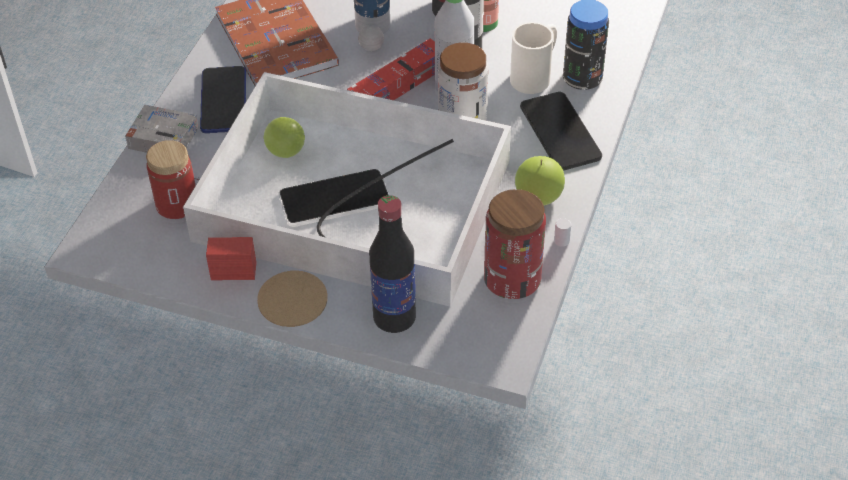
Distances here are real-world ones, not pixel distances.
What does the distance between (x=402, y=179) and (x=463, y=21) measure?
0.261 metres

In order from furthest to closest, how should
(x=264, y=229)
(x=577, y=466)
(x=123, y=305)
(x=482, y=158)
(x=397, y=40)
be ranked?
(x=123, y=305)
(x=577, y=466)
(x=397, y=40)
(x=482, y=158)
(x=264, y=229)

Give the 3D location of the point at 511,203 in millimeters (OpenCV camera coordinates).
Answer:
(118, -49, 1877)

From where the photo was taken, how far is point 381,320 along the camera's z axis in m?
1.910

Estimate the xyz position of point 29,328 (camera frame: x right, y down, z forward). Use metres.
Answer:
(-0.858, 0.192, 3.019)

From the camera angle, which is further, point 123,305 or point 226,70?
point 123,305

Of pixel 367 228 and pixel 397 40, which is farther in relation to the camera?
pixel 397 40

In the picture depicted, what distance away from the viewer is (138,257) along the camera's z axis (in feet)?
6.623

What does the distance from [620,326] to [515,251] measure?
3.878 ft

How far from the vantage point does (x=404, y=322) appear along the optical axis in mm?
1911

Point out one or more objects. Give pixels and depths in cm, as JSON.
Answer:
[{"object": "jar", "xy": [170, 177], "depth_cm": 199.6}]

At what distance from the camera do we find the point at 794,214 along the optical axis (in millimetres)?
3214

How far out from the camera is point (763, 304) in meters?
3.041

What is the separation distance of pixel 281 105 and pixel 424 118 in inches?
9.54

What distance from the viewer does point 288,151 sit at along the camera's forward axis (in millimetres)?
2111

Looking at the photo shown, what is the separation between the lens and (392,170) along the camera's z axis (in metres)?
2.077

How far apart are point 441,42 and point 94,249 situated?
2.016ft

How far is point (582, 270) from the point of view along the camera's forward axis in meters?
3.110
